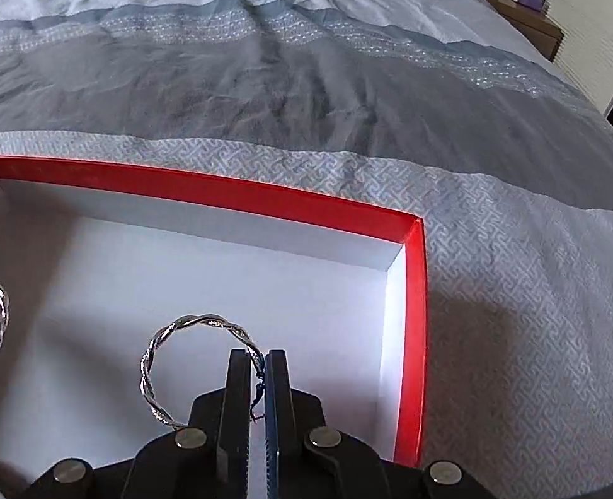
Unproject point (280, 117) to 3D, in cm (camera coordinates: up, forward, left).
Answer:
(8.0, 22.7, 1.4)

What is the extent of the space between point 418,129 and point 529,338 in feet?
0.478

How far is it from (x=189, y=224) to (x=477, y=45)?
420 mm

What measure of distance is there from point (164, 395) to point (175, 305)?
3.8cm

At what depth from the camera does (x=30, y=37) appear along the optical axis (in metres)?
0.302

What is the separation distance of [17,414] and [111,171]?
10.9 centimetres

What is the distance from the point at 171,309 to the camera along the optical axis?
15.0 cm

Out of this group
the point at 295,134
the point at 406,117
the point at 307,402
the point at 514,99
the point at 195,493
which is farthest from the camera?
the point at 514,99

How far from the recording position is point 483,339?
158 mm

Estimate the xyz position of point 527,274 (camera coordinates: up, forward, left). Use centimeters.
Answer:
(-1.2, 18.1, -11.7)

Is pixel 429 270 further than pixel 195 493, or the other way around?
pixel 429 270

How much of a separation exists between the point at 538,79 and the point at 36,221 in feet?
1.582

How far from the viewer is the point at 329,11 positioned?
369 millimetres

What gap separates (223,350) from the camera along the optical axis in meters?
0.145

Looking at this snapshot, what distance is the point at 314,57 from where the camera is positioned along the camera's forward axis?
28.3cm

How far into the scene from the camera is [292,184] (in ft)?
0.649

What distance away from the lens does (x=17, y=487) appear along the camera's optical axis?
0.095m

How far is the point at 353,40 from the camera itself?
0.320 metres

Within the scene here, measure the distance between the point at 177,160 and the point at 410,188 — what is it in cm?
12.6

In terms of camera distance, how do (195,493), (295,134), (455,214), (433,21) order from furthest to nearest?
(433,21), (295,134), (455,214), (195,493)

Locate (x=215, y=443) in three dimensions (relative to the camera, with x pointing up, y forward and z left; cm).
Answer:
(-3.9, 7.1, 1.8)

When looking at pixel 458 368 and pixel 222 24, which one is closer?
pixel 458 368

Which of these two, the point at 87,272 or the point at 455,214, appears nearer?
the point at 87,272
